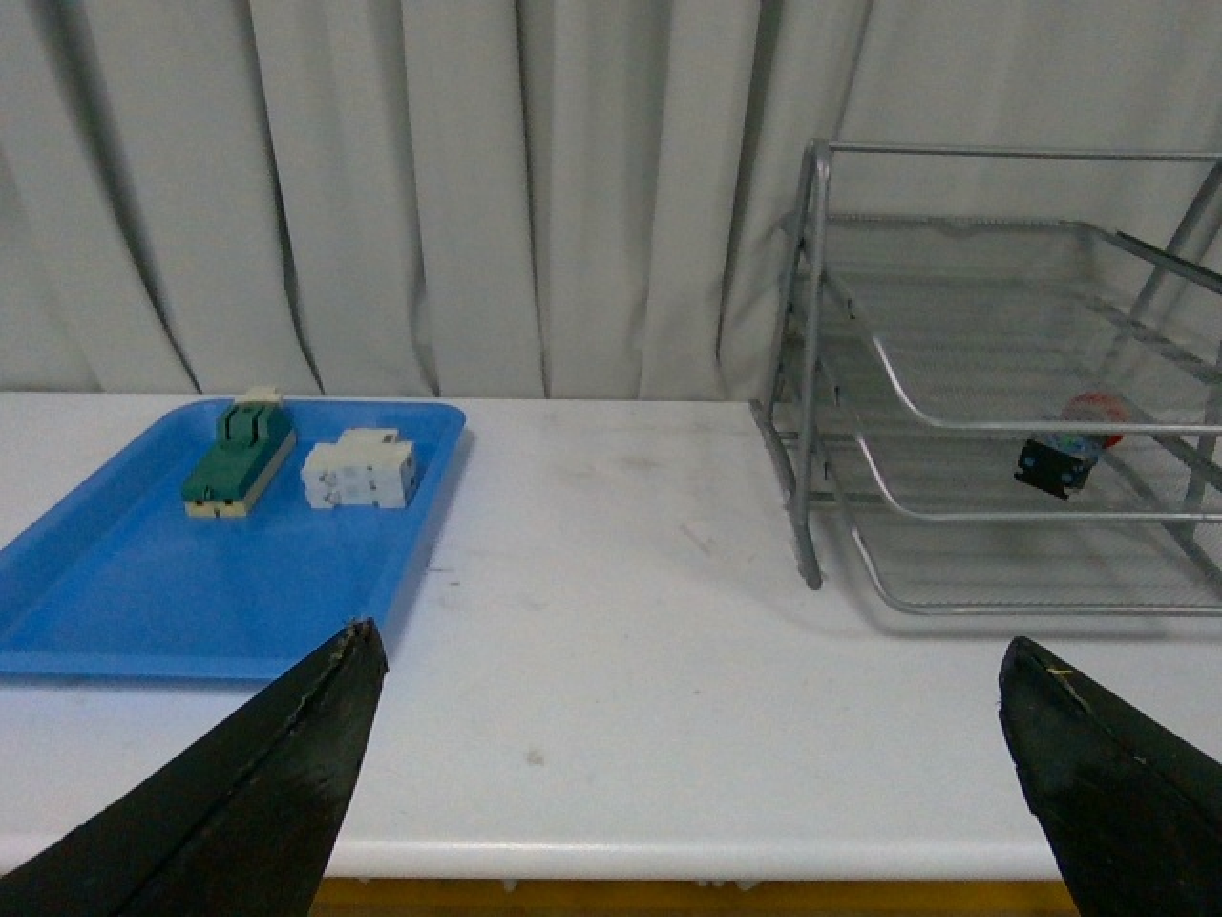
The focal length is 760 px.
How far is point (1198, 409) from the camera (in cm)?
52.3
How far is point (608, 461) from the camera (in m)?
0.672
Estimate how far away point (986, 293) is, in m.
0.675
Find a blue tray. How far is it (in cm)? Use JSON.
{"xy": [115, 574], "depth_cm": 52.9}
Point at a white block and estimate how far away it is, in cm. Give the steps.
Pixel: (359, 470)
Edges: (302, 469), (415, 469)
Size in pixels = 415 − 302 = 113 px
Actual size ≈ 8.4 cm
Distance = focal length × actual size ÷ size in pixels = 760 × 8.4 ÷ 113 = 56.5 cm
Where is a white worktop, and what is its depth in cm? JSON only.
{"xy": [611, 631], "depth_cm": 48.5}
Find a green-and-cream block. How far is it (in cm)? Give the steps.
Pixel: (237, 455)
Edges: (212, 447), (272, 480)
Size in pixels = √((272 − 212)² + (480 − 447)²) = 68 px
Actual size ≈ 5.4 cm
Distance = focal length × actual size ÷ size in pixels = 760 × 5.4 ÷ 68 = 60.4 cm
